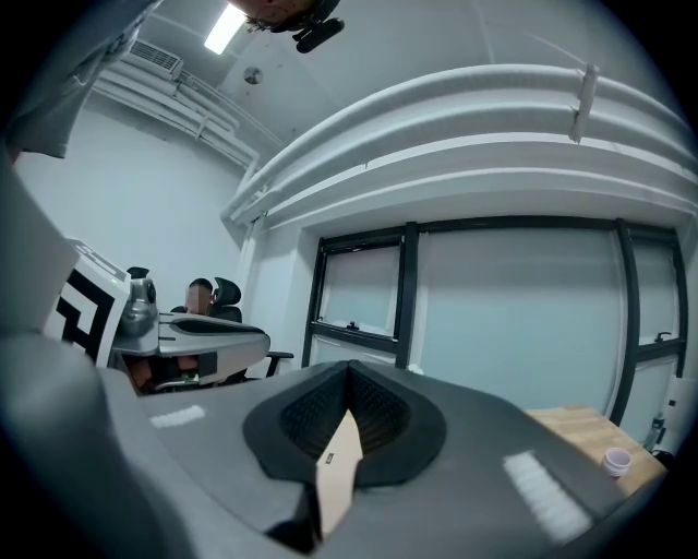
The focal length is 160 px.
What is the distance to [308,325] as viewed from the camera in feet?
4.896

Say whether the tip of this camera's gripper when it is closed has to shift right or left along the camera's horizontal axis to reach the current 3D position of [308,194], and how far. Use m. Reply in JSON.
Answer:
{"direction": "left", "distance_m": 0.334}

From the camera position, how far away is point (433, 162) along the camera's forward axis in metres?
0.763

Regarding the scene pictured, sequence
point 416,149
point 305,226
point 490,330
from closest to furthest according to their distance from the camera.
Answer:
point 416,149 → point 490,330 → point 305,226

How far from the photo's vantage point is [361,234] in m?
1.360

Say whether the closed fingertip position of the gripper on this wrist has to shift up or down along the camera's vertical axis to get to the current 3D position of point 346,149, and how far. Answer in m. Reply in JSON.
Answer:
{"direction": "up", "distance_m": 0.789}

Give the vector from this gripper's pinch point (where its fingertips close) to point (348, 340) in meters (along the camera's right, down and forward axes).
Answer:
(-0.005, 0.432, 1.163)

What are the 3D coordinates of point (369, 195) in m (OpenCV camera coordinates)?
(0.132, -0.576, 1.057)

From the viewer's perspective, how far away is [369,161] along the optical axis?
0.831 m

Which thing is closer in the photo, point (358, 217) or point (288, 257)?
point (358, 217)

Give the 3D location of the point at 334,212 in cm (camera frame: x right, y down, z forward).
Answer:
(-12.1, -51.9, 121.2)

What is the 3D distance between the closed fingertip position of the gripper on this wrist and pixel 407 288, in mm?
1035

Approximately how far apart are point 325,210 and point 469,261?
1130 mm

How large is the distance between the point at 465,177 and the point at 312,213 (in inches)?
45.81

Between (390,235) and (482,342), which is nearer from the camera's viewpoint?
(482,342)

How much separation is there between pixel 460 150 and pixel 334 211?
3.040 feet

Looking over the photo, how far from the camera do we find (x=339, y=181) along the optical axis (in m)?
1.056

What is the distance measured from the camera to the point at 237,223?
1735mm

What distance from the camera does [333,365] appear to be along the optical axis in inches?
4.02

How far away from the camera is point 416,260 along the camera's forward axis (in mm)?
1071

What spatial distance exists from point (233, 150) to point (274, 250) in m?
1.291

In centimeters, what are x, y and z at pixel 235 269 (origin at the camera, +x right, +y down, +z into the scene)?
(-141.8, -12.9, 178.6)

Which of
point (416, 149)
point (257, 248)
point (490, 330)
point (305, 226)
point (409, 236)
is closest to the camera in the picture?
point (416, 149)

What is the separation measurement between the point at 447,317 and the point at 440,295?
0.151 metres

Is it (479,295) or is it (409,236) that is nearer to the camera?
(479,295)

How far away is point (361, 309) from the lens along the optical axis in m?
1.315

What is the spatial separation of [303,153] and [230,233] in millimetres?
1514
